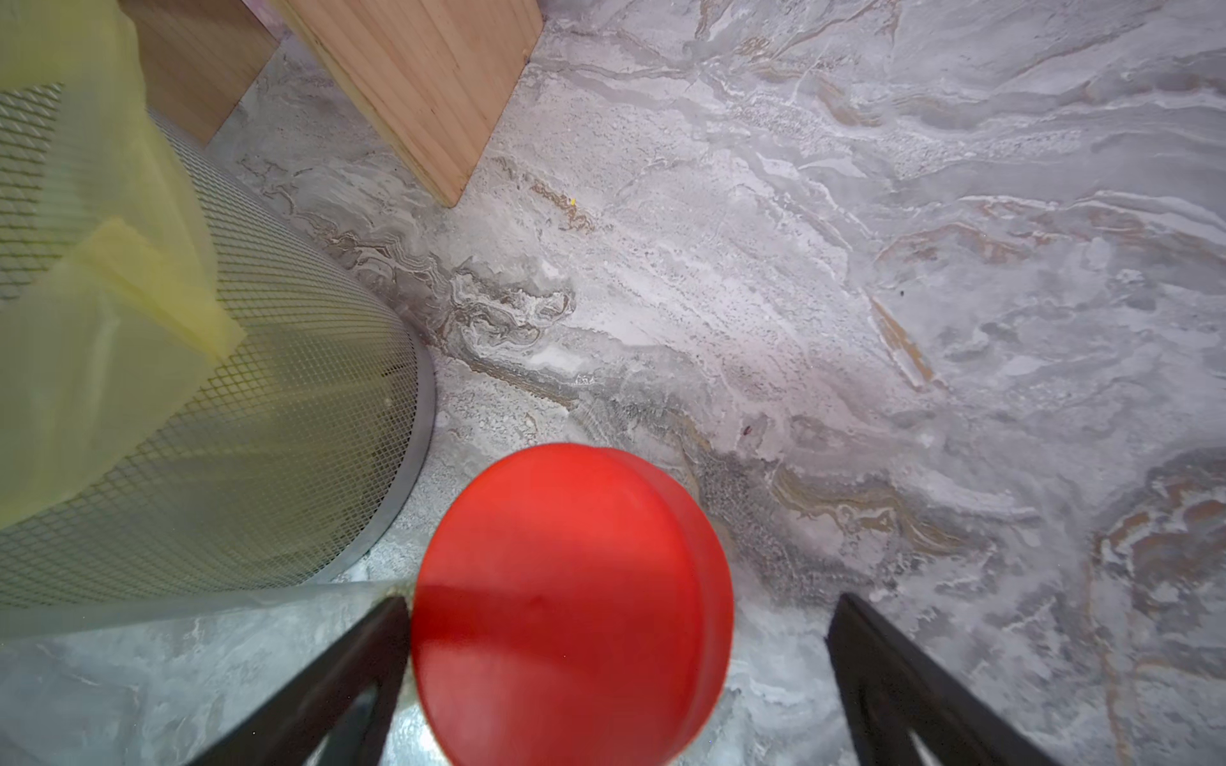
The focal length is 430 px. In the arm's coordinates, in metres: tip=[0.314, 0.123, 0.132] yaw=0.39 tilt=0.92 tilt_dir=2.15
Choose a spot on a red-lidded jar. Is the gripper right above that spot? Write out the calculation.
Red-lidded jar: pixel (557, 530)
Spot straight below the gripper: (616, 620)
Gap right in the picture ~ -0.009 m
Gap up in the picture ~ 0.017 m
Picture right, in the arm's axes = (cos(yaw), sin(yaw)) = (cos(0.39), sin(0.39)) = (0.925, 0.380)
Picture up, in the arm's axes = (-sin(yaw), cos(yaw)) = (-0.380, 0.925)
Move = gap right * picture right + gap up * picture up = -0.009 * (0.925, 0.380) + 0.017 * (-0.380, 0.925) = (-0.015, 0.012) m
Target = tip + move = (0.314, 0.123) + (-0.015, 0.012) = (0.299, 0.135) m
Length of the move = sqrt((-0.015)**2 + 0.012**2) = 0.019 m
Lined up (within 0.02 m)? 0.019 < 0.02, so yes
